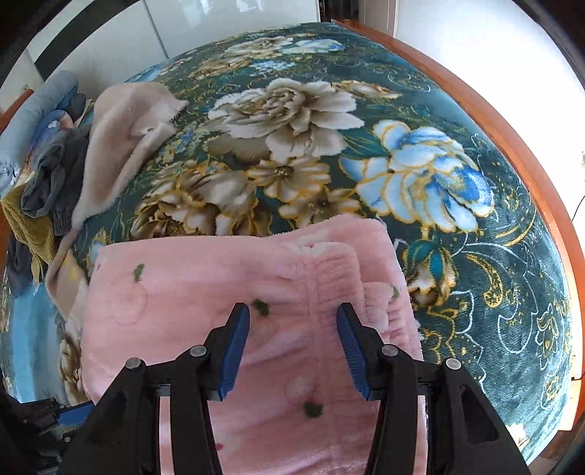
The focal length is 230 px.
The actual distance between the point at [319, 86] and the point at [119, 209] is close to 42.3 cm.
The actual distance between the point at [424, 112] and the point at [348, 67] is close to 22.4 cm.
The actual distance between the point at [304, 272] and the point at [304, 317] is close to 2.5 cm.
